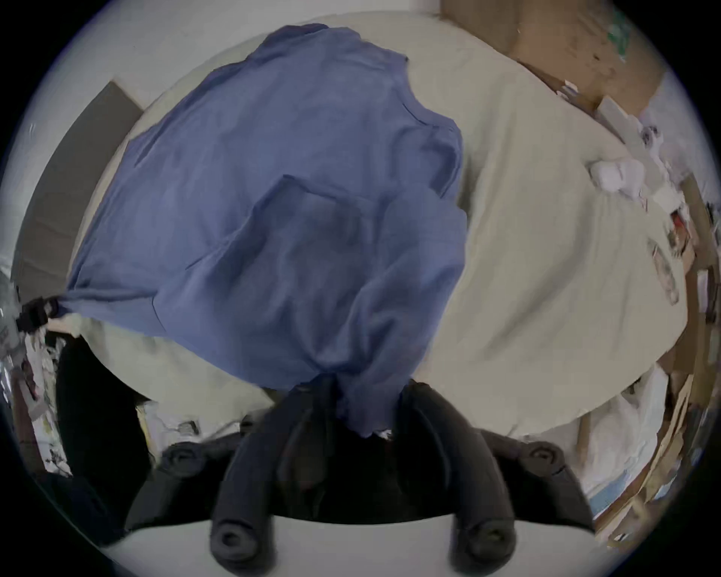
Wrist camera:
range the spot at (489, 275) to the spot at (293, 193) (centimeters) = 14.5
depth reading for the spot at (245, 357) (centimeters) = 13.1
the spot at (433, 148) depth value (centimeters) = 13.5
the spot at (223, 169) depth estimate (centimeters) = 14.3
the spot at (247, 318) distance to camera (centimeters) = 12.9
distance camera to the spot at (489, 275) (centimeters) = 12.1
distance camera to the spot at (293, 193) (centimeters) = 13.8
